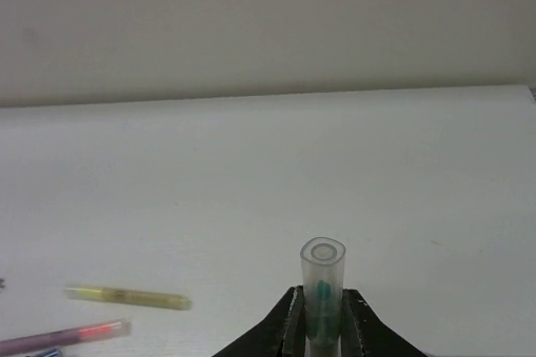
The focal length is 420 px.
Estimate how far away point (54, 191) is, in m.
0.458
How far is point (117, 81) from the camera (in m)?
0.514
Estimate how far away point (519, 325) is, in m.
0.371
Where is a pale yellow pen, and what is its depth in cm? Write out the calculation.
Location: (106, 294)
Endpoints: (64, 290), (191, 303)
Size in pixels = √((191 - 64)² + (303 - 290)²) = 128 px
Physical size ≈ 12.5 cm
Distance = focal length · physical size / size in pixels = 420 · 12.5 / 128 = 41.0 cm
